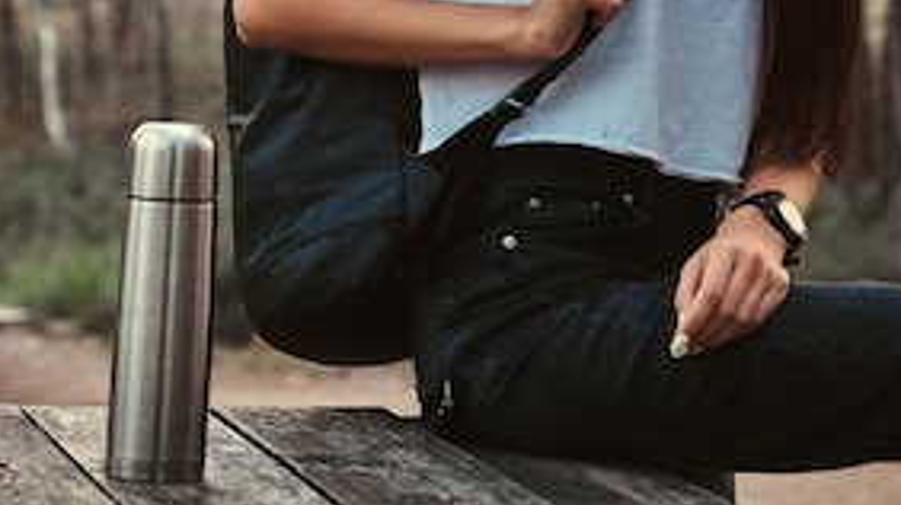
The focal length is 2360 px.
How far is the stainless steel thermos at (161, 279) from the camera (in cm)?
230.9
